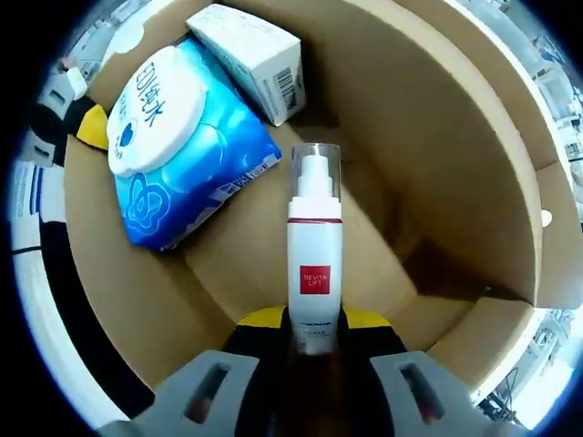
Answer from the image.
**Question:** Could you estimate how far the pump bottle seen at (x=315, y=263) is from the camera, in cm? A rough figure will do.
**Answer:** ~9 cm

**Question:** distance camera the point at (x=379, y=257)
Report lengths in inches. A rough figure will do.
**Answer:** ~5 in

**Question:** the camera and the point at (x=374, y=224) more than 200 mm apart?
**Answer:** no

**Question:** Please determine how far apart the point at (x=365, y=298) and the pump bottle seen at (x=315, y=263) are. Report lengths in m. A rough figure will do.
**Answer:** ~0.06 m

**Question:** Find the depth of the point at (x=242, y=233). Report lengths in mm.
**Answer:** ~122 mm

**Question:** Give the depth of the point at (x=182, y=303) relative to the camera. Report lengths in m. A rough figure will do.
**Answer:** ~0.09 m

